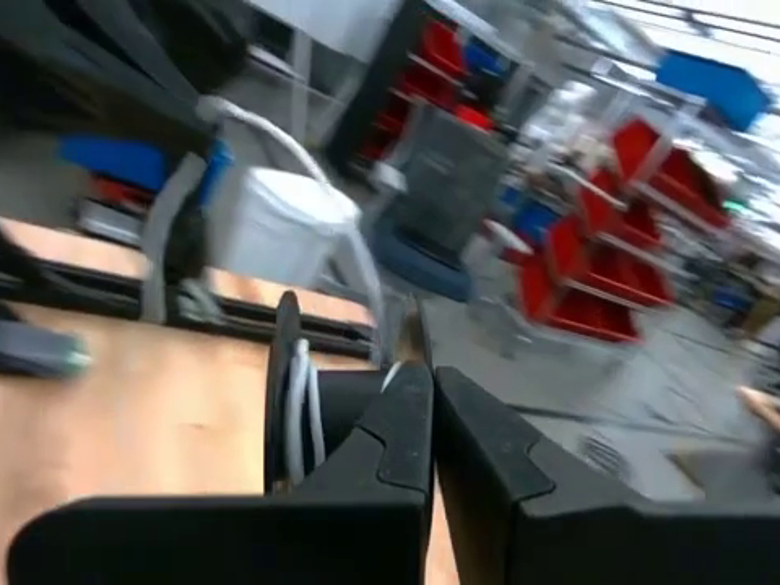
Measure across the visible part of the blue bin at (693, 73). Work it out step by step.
Physical size ≈ 59.5 cm
Opposite edges: (666, 53), (761, 113)
Size in pixels = √((761 - 666)² + (113 - 53)²) = 112 px
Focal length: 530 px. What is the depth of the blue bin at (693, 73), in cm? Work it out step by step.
Depth = focal length × physical size / size in pixels = 530 × 59.5 / 112 = 281.6 cm
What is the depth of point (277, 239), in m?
1.847
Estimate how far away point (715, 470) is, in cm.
327.0
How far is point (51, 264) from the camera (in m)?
0.658
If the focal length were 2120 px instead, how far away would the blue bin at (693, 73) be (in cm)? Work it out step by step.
Depth = focal length × physical size / size in pixels = 2120 × 59.5 / 112 = 1126.2 cm
